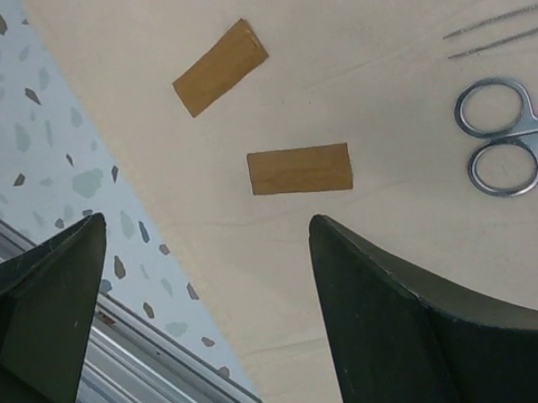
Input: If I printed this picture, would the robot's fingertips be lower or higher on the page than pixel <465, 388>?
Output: Higher.
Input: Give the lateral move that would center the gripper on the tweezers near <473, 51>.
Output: 114 mm right.
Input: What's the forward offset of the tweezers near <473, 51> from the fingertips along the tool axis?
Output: Around 78 mm.
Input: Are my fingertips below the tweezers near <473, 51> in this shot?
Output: Yes.
